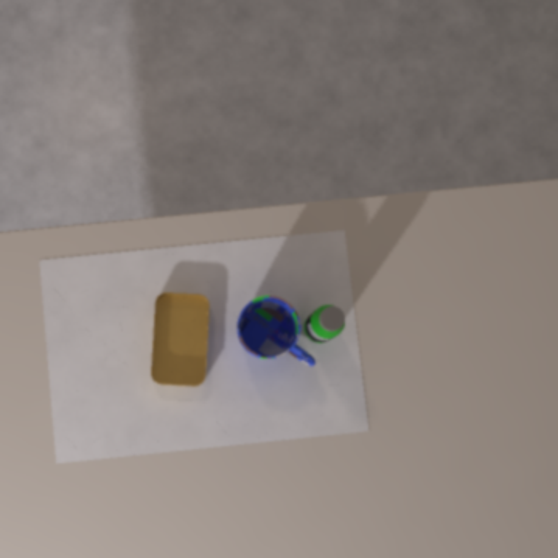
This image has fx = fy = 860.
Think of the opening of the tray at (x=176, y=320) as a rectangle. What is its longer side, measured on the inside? 4.7 in
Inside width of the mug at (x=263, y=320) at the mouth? 3.0 in
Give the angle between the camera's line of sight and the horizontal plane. 79°
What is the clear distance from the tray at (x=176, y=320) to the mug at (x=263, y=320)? 1.5 in
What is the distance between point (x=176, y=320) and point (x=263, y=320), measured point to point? 4.6 in
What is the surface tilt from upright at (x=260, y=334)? 90°
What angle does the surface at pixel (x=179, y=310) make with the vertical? 90°
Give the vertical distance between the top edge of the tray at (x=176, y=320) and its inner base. 0.8 in
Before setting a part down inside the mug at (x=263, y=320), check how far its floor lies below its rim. 2.4 in
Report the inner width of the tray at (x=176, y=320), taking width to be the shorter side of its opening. 2.7 in
